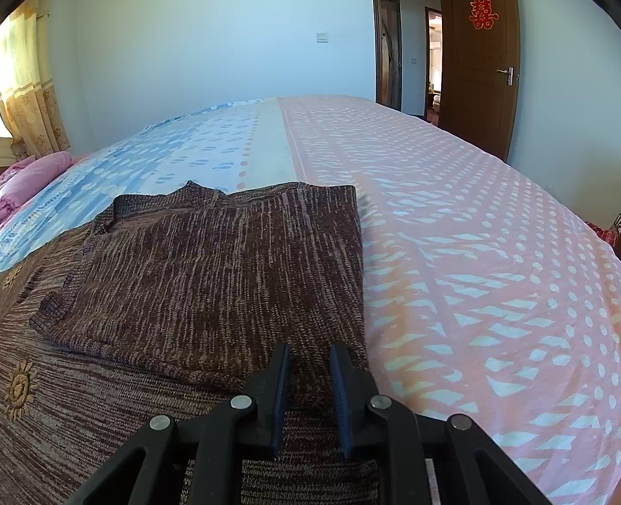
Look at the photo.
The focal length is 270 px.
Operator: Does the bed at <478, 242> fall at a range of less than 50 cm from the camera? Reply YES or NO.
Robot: YES.
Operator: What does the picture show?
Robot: A black two-fingered gripper is over a partly folded brown knitted garment on a bed with a pink and blue patterned cover, with a brown door in the background.
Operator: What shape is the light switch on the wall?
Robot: It looks rectangular, nearly square.
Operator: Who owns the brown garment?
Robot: Can't tell from the photo.
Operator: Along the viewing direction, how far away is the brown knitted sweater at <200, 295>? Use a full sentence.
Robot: Measured from the camera, the brown knitted sweater at <200, 295> is 15.1 cm away.
